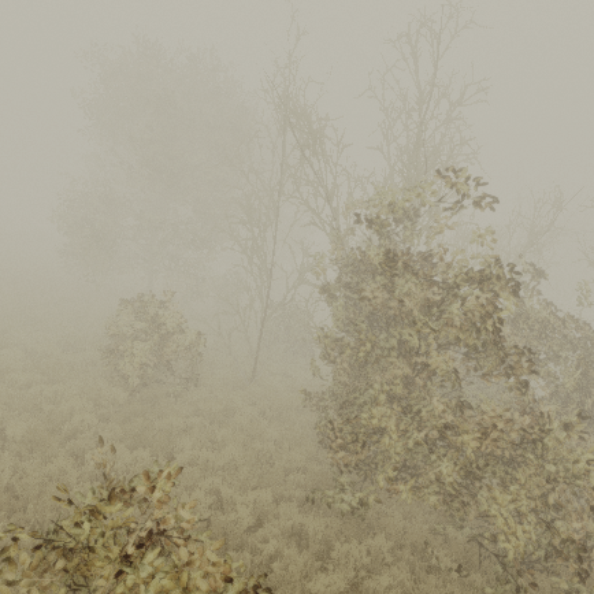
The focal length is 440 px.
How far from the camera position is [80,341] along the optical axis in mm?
15332

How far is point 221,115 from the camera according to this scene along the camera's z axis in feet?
83.4

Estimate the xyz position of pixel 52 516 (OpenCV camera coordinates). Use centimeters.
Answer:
(-364, 329, 692)

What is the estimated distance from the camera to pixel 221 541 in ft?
12.0

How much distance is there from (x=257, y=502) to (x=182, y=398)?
523 centimetres

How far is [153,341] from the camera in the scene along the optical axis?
12.5m

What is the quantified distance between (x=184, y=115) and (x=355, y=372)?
714 inches

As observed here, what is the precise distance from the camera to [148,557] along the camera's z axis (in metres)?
3.45

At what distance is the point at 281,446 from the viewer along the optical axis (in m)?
11.2

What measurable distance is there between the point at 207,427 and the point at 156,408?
4.76 feet

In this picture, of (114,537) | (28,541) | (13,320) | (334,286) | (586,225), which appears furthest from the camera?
(586,225)

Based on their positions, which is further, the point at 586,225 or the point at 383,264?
the point at 586,225

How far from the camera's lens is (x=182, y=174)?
23298mm

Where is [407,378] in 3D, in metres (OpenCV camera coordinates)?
(2.21, 1.61, 8.60)

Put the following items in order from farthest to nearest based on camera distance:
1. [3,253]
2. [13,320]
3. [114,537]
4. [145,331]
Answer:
[3,253] → [13,320] → [145,331] → [114,537]

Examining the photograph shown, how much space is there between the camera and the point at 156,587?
138 inches

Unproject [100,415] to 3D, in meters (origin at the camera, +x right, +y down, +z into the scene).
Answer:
(-4.67, 2.83, 10.91)

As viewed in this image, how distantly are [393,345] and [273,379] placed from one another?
875cm

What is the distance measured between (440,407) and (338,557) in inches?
119

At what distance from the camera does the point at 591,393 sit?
9908 millimetres

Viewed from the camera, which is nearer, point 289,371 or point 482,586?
point 482,586

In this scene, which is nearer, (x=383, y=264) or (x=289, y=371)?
(x=383, y=264)

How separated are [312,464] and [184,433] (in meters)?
3.08
